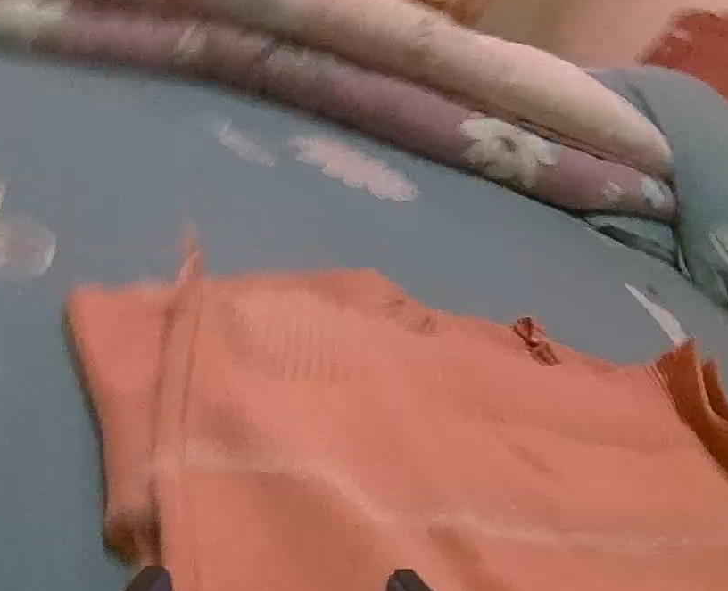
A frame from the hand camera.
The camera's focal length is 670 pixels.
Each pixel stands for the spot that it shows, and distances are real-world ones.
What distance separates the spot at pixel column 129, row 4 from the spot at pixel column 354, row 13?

28.0 cm.

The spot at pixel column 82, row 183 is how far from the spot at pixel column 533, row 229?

55.2 cm.

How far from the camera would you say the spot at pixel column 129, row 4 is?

74.0 cm.

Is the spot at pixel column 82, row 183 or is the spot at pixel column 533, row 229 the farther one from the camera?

The spot at pixel column 533, row 229.

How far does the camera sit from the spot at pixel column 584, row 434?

37.3 cm.

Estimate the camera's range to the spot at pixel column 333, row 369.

31.0 cm.

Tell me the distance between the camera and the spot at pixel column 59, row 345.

27.9 cm.

